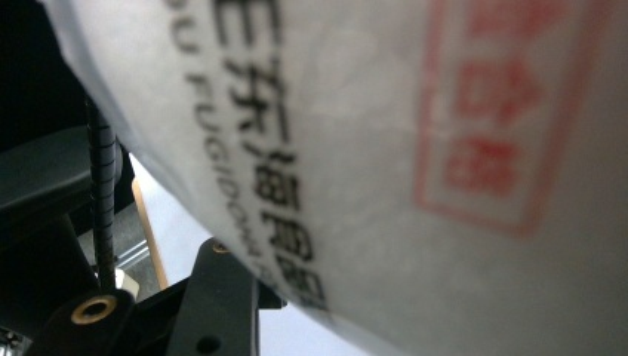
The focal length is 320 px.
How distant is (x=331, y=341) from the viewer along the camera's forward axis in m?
0.180

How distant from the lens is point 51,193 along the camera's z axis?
0.632 ft

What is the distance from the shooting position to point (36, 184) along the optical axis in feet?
0.640

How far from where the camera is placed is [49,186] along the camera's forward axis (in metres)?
0.194

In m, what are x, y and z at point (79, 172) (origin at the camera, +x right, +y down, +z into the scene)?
(-0.148, -0.003, 0.202)

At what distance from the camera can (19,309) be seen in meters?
0.243

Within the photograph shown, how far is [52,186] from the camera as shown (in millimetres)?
194

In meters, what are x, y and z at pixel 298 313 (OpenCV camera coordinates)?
(-0.009, 0.083, 0.195)

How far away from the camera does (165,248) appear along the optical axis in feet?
0.862

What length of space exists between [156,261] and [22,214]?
96 mm

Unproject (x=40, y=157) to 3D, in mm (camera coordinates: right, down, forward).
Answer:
(-185, -13, 217)

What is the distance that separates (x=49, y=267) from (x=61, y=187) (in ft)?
0.300

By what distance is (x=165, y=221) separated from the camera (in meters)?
0.283

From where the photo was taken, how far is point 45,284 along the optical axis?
0.809ft
